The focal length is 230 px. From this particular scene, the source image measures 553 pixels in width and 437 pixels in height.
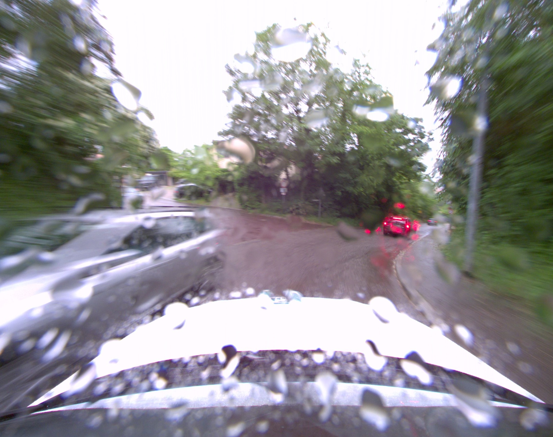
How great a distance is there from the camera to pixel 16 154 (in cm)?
762

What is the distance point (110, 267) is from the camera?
94.1 inches

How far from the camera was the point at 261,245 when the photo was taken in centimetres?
878

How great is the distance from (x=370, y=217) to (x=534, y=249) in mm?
24784

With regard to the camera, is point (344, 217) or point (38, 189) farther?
point (344, 217)

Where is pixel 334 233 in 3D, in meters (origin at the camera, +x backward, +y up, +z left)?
(-14.14, -0.88, -3.58)

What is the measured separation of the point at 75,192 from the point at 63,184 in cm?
56

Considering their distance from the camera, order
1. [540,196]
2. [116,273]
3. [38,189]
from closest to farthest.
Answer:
[116,273] < [540,196] < [38,189]

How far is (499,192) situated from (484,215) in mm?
1724

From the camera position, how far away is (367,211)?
25.7 m

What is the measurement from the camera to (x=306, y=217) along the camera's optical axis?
18615 mm

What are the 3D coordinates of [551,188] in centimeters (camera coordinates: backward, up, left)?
(-391, 51, -476)

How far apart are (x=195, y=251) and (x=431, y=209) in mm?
83505

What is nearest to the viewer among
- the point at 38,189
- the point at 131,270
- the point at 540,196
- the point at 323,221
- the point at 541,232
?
the point at 131,270

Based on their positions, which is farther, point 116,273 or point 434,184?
point 434,184

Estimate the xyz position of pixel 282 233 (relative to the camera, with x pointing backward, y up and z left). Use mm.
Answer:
(-11983, -770, -324)

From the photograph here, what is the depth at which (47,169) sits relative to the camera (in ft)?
27.7

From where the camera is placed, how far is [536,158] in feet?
13.7

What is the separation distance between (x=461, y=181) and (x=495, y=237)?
2.88m

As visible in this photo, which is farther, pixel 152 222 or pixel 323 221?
pixel 323 221

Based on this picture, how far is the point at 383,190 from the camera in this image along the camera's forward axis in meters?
25.5

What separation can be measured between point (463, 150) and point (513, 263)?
5.14 meters

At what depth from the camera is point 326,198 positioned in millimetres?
19732
